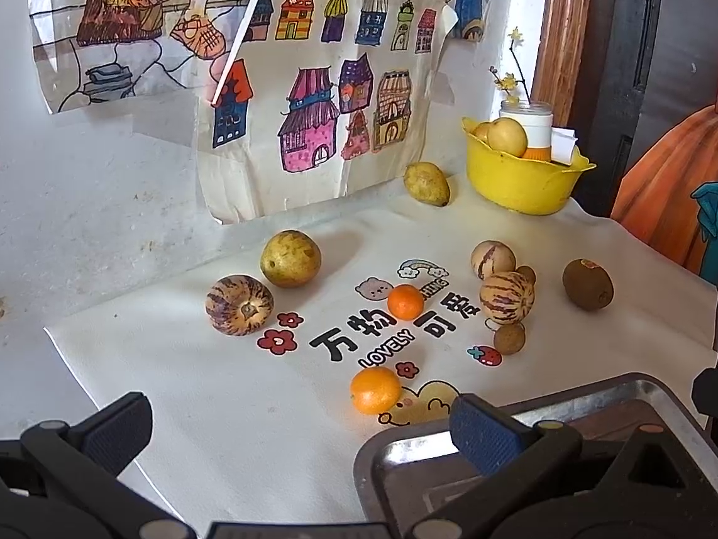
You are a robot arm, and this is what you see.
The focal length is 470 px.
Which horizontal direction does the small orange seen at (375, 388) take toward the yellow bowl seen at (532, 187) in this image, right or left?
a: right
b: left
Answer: a: right
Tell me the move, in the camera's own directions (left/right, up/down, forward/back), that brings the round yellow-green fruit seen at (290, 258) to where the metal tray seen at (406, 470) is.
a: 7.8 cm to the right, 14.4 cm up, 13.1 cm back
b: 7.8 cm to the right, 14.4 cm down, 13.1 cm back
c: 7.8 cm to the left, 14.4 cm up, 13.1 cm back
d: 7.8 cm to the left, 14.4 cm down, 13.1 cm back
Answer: b: 7.8 cm to the right, 14.4 cm down, 13.1 cm back
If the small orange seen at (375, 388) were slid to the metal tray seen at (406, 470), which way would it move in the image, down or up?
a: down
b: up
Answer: a: down
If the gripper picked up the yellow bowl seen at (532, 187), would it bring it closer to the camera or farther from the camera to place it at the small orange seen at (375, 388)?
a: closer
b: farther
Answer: a: closer
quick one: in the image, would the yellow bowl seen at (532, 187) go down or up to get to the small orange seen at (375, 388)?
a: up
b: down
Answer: b: down
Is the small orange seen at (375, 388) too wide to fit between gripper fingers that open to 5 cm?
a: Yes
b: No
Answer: b: No
